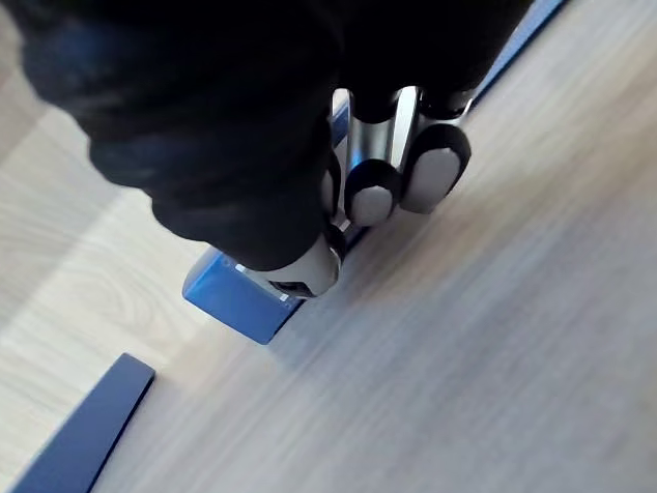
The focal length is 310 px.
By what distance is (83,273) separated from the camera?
0.35 m

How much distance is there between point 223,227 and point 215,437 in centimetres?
12.9

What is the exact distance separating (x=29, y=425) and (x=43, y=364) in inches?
3.21

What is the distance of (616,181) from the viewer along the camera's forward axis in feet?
0.27

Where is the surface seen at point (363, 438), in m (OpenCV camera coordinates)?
(0.010, 0.053, 0.084)

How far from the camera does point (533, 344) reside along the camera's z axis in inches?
2.70

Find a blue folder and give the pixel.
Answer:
[237,300]

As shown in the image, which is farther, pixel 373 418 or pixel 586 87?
pixel 586 87

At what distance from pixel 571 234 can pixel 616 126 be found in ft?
0.14

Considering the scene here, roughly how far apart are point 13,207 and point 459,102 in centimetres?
44.1

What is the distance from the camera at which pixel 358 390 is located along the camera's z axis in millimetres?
97

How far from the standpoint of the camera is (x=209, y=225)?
7.0 centimetres

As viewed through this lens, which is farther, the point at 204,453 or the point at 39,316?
the point at 39,316

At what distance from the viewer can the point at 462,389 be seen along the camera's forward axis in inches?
2.88

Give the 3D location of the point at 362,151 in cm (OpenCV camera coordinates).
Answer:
(1.2, -3.5, 11.7)

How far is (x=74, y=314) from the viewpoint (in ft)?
1.14

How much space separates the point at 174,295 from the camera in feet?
1.21

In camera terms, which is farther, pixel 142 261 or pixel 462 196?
pixel 142 261
